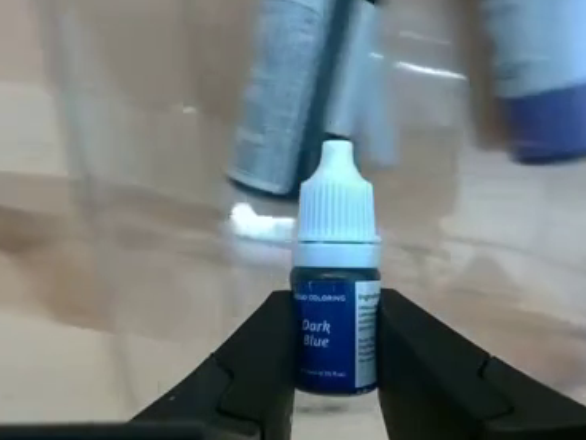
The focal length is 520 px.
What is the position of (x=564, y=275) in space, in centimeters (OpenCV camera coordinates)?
(10.3, 2.1, 19.5)

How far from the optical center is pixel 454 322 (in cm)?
20.0

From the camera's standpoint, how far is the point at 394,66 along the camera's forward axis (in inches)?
7.00

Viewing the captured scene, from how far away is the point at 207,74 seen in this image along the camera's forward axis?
17.9 cm

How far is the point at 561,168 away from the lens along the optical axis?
0.607 ft

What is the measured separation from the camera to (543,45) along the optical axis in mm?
145

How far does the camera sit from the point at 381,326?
9.4 centimetres

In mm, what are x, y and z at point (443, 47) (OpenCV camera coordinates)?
(51, -58, 176)

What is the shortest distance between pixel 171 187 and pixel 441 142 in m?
0.098

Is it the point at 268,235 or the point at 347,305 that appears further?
the point at 268,235

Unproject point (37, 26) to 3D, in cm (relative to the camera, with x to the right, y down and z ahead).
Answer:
(-8.7, -6.6, 17.7)

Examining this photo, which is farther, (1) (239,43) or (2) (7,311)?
(2) (7,311)

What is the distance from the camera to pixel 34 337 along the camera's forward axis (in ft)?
0.670

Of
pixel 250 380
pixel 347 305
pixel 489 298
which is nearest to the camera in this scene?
pixel 250 380

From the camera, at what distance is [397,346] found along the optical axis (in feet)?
0.278

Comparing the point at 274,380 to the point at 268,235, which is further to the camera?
the point at 268,235

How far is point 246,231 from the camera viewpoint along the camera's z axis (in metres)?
0.192

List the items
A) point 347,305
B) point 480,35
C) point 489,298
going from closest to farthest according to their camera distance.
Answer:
1. point 347,305
2. point 480,35
3. point 489,298

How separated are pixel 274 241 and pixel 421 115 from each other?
69 mm

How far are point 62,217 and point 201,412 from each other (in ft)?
0.507

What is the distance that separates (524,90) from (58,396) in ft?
0.673

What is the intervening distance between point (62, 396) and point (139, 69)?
133mm
